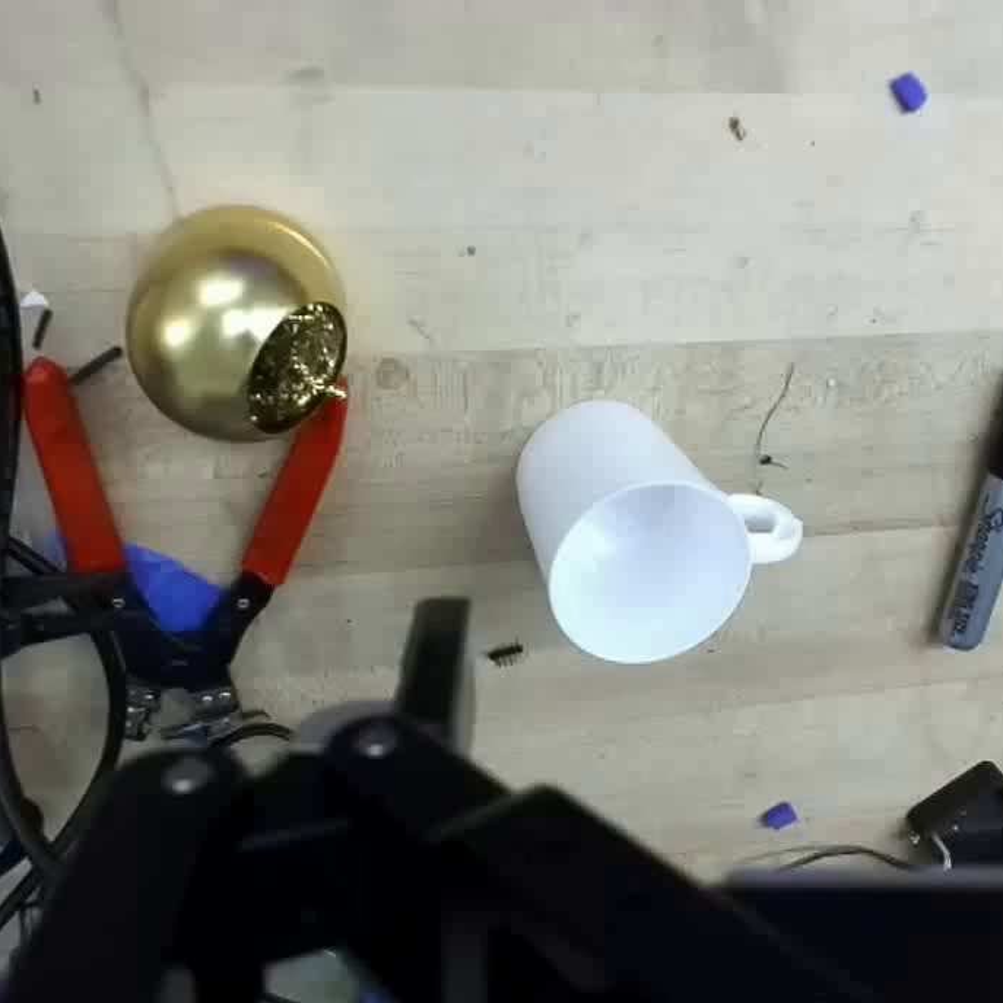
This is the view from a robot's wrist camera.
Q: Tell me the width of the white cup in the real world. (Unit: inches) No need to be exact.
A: 4 in
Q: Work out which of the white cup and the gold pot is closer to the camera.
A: the gold pot
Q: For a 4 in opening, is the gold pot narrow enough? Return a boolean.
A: true
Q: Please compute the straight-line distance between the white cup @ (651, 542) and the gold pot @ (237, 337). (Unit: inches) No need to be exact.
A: 6 in
